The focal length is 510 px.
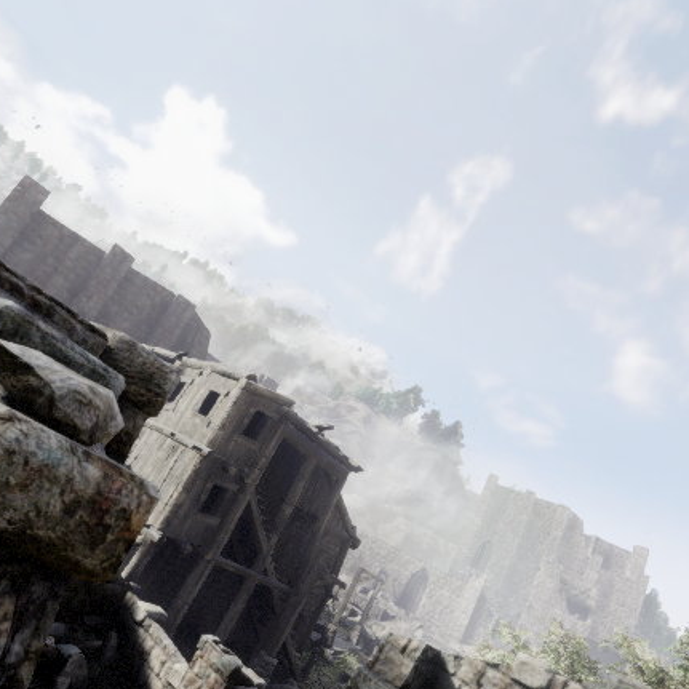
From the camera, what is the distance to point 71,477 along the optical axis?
2000mm

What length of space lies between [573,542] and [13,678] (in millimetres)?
68380

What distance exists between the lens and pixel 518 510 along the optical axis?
6259cm

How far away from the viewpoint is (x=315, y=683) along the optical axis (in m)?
21.8

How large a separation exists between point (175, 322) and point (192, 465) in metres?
16.4

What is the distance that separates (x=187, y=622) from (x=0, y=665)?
65.0ft

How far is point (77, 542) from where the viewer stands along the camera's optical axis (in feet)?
6.69

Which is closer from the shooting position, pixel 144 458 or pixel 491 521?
pixel 144 458

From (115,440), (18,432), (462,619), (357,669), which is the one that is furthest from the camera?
(462,619)

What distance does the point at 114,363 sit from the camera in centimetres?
423

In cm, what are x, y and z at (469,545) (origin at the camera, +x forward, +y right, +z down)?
(6222, 1575, 2563)

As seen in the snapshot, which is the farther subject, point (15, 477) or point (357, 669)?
point (357, 669)

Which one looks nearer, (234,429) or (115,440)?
(115,440)

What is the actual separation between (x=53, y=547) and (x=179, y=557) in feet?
60.8

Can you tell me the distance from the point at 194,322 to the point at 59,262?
303 inches

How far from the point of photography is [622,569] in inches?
2532

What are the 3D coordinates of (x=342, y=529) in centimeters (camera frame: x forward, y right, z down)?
(2513, -5, 945)

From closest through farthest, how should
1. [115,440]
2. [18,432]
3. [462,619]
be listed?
[18,432] < [115,440] < [462,619]

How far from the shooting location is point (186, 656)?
16910 mm

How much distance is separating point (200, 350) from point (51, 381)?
31.0 m

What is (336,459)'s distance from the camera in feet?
72.3

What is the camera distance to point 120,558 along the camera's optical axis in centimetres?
218

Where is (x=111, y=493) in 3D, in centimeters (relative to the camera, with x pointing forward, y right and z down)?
(212, -97, 63)
